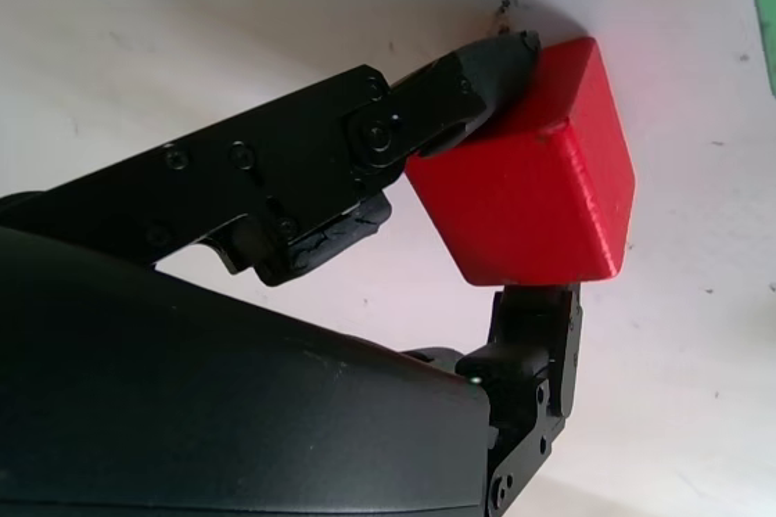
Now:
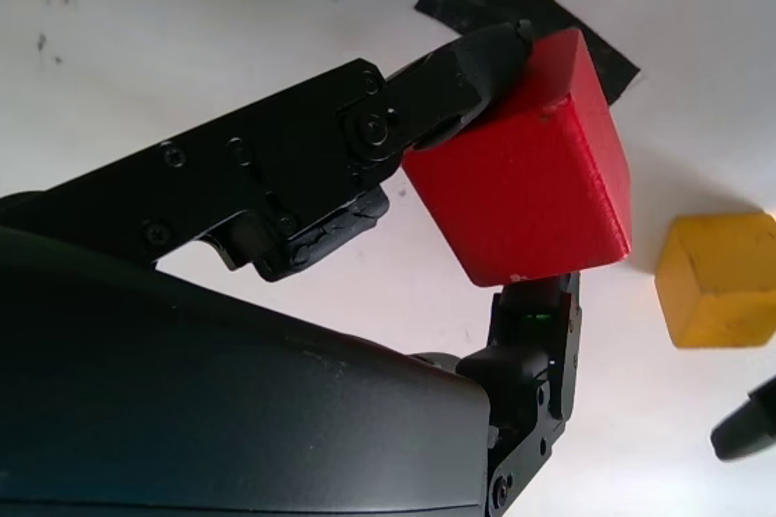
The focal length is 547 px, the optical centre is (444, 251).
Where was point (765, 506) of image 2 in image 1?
out of view
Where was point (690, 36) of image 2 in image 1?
out of view
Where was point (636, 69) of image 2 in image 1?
out of view
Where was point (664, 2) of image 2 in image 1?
out of view
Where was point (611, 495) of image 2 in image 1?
out of view
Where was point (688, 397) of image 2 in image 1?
out of view
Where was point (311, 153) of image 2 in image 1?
on the gripper
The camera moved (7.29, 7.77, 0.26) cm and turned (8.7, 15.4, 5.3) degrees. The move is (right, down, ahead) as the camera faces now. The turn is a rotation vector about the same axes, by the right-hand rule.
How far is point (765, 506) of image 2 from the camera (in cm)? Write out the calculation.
Same point in image 1: out of view, so can't triangulate
Depth by eye ≈ 59.8 cm
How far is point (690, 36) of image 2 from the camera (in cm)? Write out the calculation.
Same point in image 1: out of view, so can't triangulate
Depth by eye ≈ 19.5 cm
